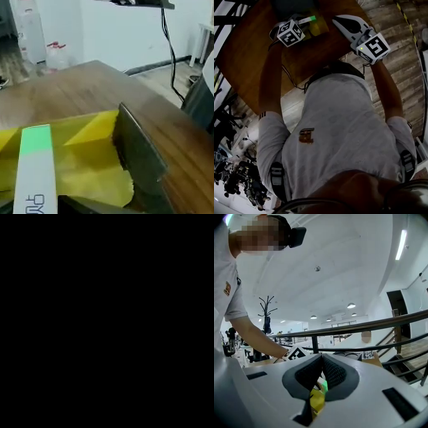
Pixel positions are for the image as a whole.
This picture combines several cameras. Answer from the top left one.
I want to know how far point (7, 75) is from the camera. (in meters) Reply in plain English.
That's 2.16 meters.
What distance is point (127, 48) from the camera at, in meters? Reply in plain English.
1.94 meters or so.
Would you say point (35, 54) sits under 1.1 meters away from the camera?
No
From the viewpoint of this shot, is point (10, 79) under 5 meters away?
Yes
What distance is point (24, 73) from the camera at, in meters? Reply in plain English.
Somewhere near 2.22 meters.
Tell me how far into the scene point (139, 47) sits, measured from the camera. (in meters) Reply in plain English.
It's 2.07 meters away.
